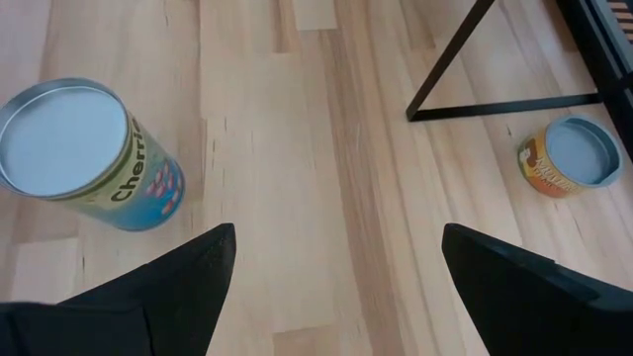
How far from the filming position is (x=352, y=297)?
0.783 ft

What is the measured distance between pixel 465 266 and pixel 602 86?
346mm

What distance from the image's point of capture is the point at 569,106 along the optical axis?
30.9 centimetres

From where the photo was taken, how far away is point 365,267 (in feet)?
0.808

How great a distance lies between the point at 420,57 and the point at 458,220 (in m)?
0.163

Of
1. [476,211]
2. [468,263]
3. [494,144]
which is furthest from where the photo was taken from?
[494,144]

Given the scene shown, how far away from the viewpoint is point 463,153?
28.4cm

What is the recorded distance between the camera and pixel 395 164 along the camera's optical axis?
276 mm

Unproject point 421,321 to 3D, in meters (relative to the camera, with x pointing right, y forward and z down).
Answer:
(0.080, 0.237, 0.105)

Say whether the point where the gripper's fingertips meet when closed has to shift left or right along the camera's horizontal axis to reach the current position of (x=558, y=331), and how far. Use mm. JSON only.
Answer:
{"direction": "right", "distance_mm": 38}

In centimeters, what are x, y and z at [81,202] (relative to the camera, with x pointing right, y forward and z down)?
(-12.0, 16.4, 1.1)

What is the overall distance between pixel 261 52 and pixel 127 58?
0.122 m

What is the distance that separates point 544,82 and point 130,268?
16.10 inches

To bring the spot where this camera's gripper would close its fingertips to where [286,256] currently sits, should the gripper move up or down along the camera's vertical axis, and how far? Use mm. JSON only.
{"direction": "down", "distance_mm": 39}

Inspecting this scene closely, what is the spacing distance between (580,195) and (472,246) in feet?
0.882

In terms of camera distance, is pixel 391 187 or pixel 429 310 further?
pixel 391 187

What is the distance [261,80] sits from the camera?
293mm

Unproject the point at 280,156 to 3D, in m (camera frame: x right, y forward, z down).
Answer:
(-0.028, 0.270, -0.020)

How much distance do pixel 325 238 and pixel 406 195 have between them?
7.8cm

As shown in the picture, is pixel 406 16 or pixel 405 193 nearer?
pixel 405 193

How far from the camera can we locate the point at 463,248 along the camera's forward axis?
0.311 ft

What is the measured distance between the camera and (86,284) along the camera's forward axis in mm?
227

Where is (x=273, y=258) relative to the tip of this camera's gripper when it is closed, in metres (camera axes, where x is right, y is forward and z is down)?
(-0.041, 0.134, 0.041)

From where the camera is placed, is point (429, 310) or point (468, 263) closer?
point (468, 263)

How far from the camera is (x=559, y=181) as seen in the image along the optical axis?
0.838 ft

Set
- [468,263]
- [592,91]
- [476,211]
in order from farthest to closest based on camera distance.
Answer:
[592,91] → [476,211] → [468,263]

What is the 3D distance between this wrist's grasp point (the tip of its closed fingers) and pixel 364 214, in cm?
15.4
